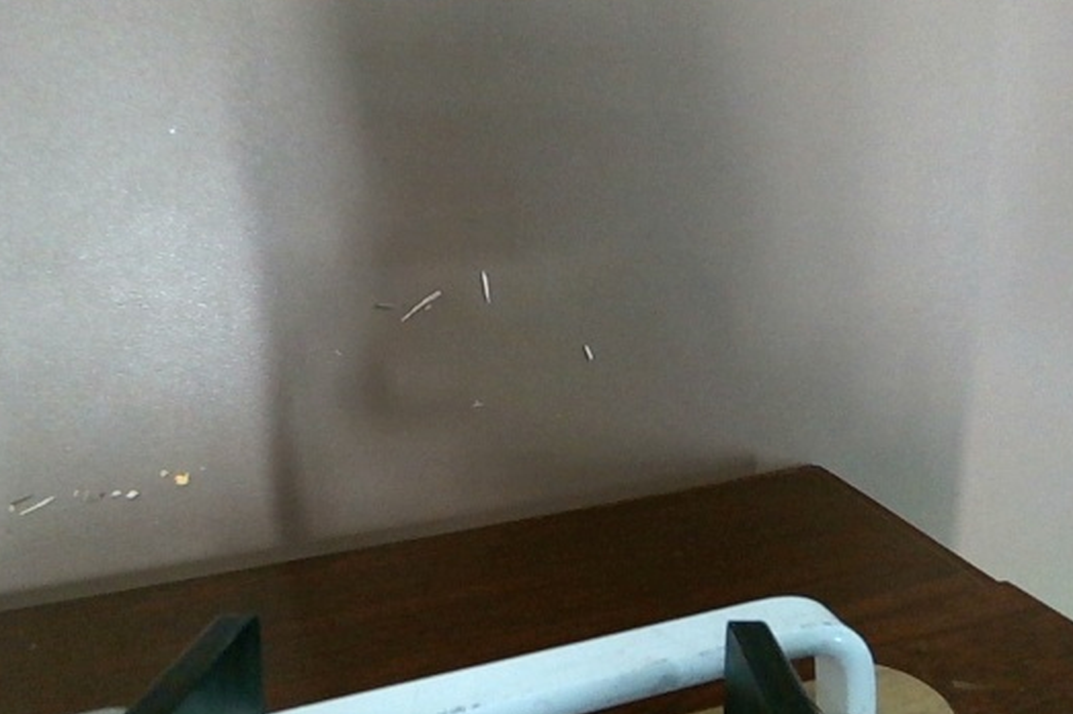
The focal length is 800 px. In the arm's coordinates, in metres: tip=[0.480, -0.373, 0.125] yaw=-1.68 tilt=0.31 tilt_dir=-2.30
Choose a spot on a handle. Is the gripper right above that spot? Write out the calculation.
Handle: at (557, 688)
Spot straight below the gripper: (491, 639)
Error right in the image ≈ 0.009 m
Error up in the image ≈ -0.002 m
Image right, in the arm's axes = (cos(yaw), sin(yaw)) = (cos(-1.68), sin(-1.68)) = (-0.109, -0.994)
Image up, in the arm's axes = (-sin(yaw), cos(yaw)) = (0.994, -0.109)
Move = error right × image right + error up × image up = 0.009 × (-0.109, -0.994) + (-0.002) × (0.994, -0.109) = (-0.003, -0.009) m
New position = tip + move = (0.480, -0.373) + (-0.003, -0.009) = (0.477, -0.382) m
Length of the move = √((-0.003)² + (-0.009)²) = 0.009 m
Lined up (within 0.02 m)? 0.009 < 0.02, so yes
